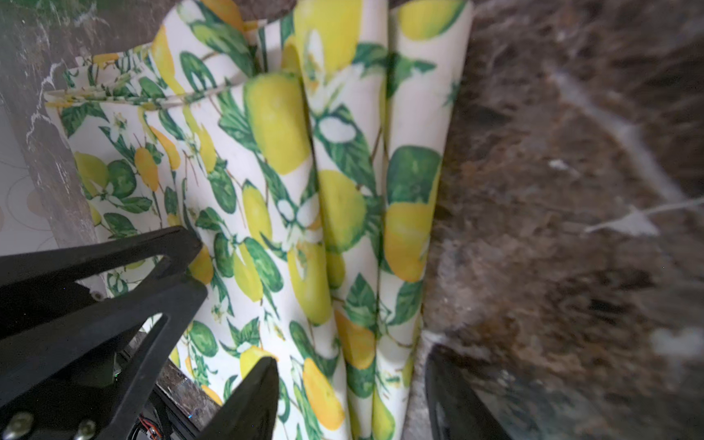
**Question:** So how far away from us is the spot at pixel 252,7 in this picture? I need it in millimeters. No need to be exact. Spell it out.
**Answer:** ninety-nine millimetres

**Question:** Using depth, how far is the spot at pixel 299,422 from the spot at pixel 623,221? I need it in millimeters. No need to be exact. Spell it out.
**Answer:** one hundred twenty-four millimetres

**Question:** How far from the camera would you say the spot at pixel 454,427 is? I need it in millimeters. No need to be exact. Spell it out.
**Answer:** seventy-two millimetres

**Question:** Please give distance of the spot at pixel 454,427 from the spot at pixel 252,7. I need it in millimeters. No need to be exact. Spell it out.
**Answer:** one hundred forty millimetres

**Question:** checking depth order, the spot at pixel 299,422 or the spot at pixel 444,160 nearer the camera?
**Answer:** the spot at pixel 444,160

